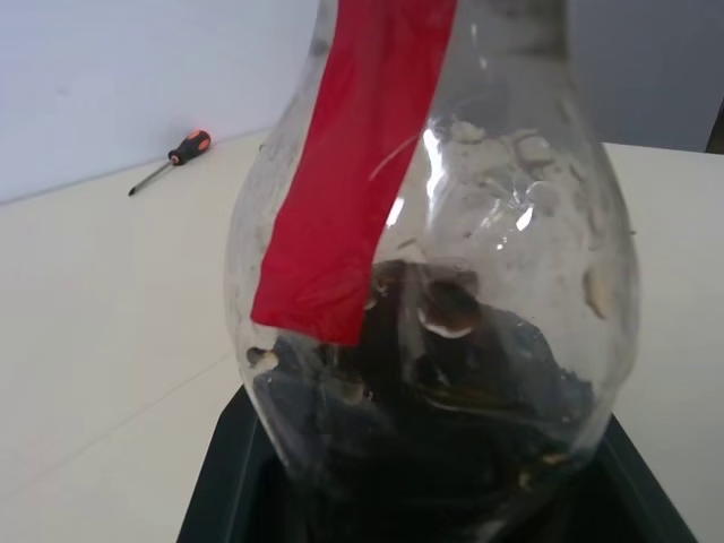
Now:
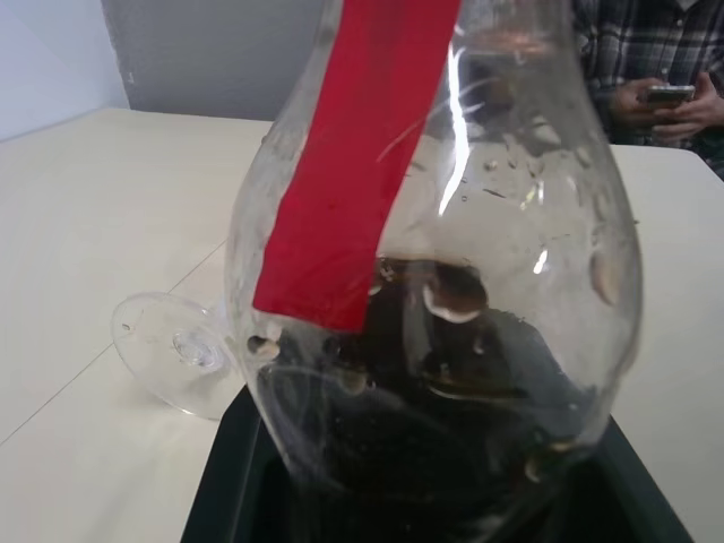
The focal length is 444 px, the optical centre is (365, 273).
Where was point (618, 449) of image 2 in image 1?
on the gripper
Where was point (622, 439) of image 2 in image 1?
on the gripper
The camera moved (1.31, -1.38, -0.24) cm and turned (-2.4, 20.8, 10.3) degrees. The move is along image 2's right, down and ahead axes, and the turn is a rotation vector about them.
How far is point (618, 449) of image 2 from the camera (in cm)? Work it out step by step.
Same point in image 1: it moves with the camera, so can't triangulate
Estimated depth ≈ 6.7 cm
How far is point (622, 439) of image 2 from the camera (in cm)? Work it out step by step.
Same point in image 1: it moves with the camera, so can't triangulate
Estimated depth ≈ 6.9 cm
